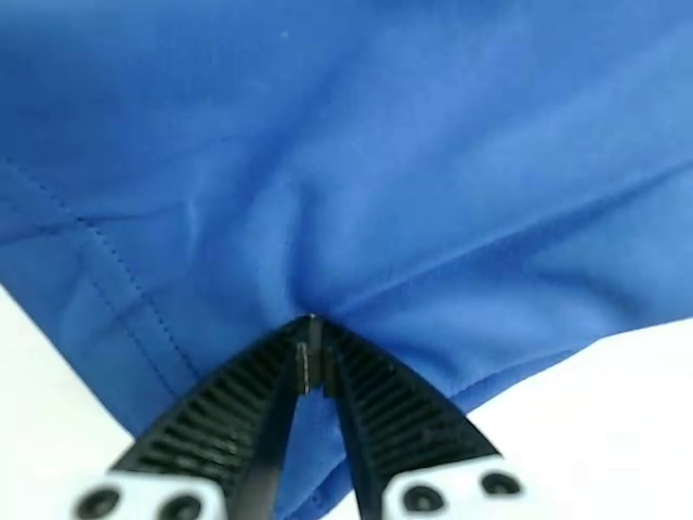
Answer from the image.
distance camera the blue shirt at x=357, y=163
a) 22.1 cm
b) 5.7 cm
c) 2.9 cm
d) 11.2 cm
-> d
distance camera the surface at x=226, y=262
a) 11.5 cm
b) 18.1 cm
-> a
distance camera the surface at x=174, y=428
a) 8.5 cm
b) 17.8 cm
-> a
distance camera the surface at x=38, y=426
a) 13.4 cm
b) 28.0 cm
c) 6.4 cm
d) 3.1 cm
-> a
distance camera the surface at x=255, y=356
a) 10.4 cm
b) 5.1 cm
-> a
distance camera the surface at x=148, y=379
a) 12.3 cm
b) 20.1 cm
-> a
